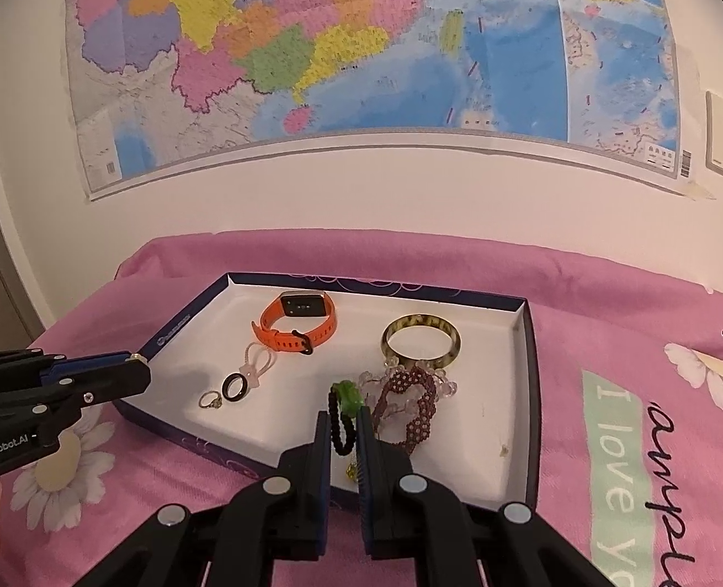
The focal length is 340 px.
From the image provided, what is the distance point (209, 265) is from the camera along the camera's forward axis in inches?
17.48

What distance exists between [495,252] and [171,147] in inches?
17.46

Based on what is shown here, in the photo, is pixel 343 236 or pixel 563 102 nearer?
pixel 563 102

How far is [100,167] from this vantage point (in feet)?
1.509

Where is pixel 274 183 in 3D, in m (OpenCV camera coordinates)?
(-0.103, -0.135, 0.387)

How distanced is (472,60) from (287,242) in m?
0.292

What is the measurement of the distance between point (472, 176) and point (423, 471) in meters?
0.272

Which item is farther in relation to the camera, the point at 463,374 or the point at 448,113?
the point at 448,113

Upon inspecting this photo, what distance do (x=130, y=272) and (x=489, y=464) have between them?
0.601 meters

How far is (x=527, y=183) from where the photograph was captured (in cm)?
29.6

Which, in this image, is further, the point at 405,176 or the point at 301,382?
the point at 405,176

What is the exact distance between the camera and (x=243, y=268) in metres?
0.428

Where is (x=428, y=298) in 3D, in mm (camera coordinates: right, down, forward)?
(57, 4, 286)

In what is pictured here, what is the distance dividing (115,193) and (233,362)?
18.67 inches

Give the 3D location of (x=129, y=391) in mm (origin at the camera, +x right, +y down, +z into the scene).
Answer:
(-118, 47, 138)

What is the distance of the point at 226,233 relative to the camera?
1.418 ft

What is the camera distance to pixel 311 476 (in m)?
0.076

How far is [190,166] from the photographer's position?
1.332 ft

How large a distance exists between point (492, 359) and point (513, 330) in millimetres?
42

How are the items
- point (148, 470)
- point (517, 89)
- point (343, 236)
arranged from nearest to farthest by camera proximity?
point (148, 470) < point (517, 89) < point (343, 236)

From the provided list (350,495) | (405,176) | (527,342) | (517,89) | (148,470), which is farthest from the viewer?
(405,176)

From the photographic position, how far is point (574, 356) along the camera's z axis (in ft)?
0.750

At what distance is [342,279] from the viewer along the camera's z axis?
1.007 ft
